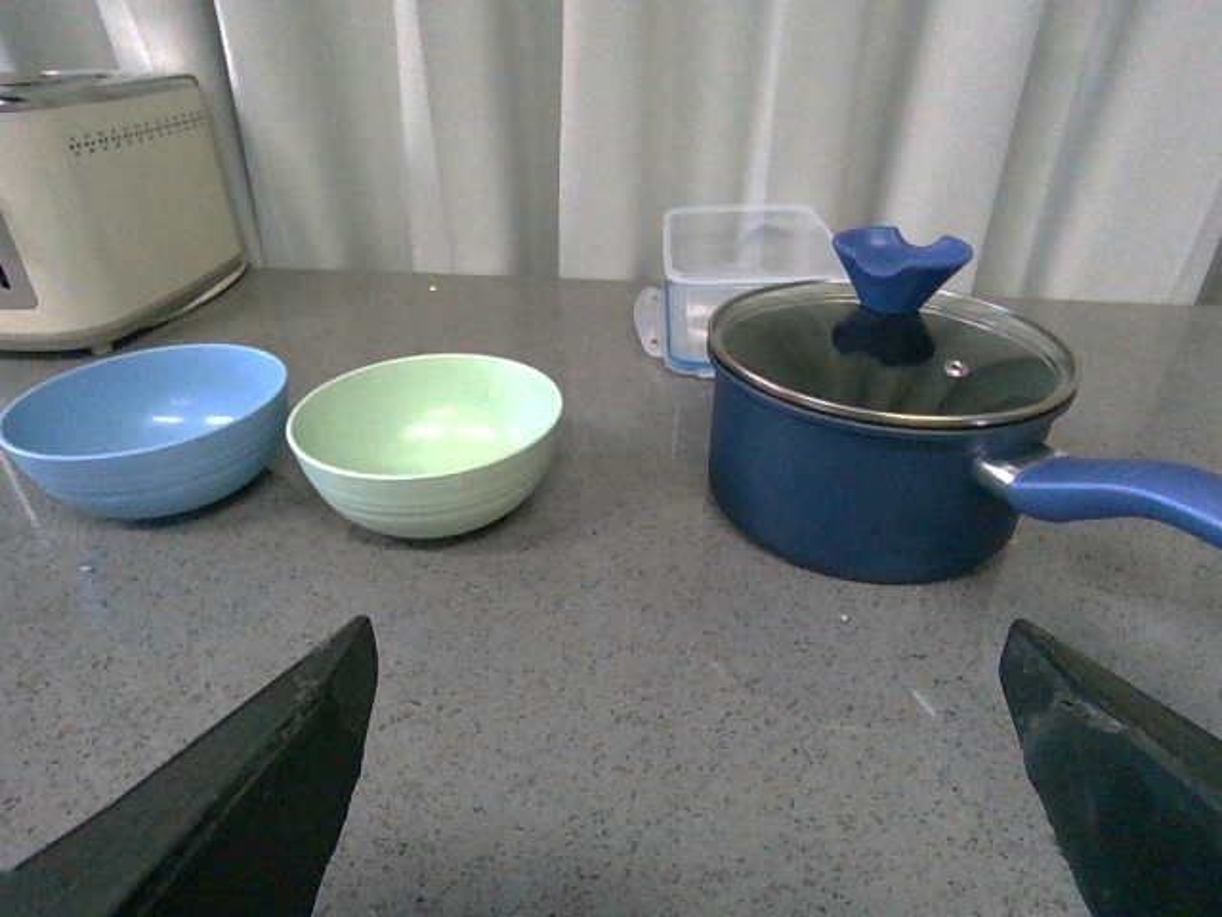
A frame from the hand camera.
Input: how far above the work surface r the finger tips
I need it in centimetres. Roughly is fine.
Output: 15
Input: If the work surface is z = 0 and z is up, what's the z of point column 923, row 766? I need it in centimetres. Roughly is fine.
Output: 0
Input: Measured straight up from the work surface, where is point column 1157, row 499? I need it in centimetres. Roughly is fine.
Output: 9
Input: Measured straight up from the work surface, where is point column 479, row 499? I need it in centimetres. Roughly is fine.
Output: 4
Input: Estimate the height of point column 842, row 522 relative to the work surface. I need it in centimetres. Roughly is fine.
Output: 3
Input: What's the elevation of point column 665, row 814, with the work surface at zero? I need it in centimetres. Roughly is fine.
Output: 0
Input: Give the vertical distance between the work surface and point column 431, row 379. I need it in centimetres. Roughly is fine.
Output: 5
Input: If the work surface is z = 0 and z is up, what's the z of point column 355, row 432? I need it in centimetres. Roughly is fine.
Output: 3
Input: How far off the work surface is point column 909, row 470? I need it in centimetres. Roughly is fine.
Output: 7
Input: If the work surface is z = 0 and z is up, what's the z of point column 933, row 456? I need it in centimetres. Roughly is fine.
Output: 7
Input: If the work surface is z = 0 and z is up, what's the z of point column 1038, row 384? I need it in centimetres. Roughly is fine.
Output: 9
